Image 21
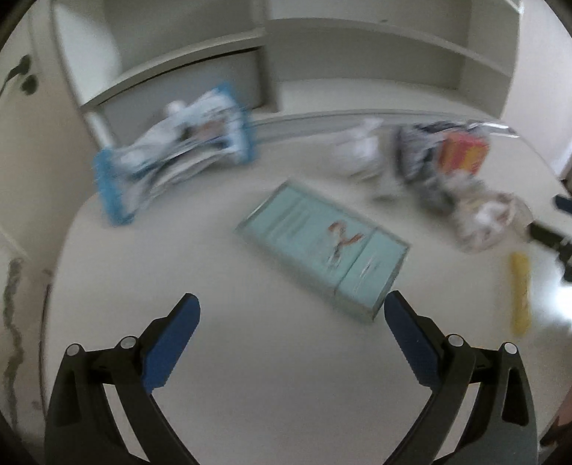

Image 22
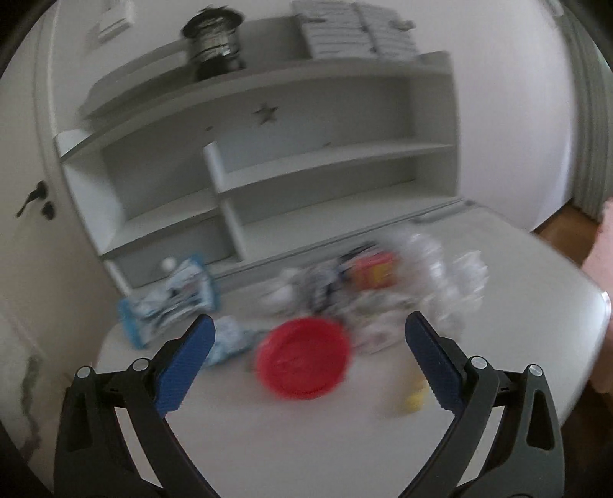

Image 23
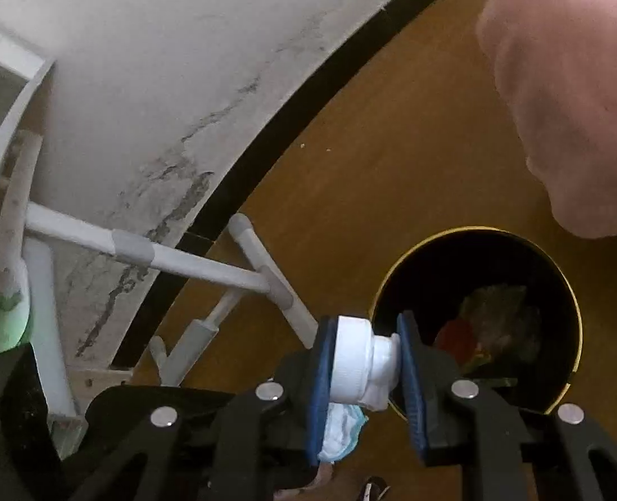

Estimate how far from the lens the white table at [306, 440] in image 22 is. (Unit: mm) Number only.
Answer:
145
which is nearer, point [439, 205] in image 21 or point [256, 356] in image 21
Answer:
point [256, 356] in image 21
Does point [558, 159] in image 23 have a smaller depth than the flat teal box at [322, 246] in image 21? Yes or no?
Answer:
no
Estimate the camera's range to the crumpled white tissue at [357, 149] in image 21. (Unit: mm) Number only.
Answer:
153
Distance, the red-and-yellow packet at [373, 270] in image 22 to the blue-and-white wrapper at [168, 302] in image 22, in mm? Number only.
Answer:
255
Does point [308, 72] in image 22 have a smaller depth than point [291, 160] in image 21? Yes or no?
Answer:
no
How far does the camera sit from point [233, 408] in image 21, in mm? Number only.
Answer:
90
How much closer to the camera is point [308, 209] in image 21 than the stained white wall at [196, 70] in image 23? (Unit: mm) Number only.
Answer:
498
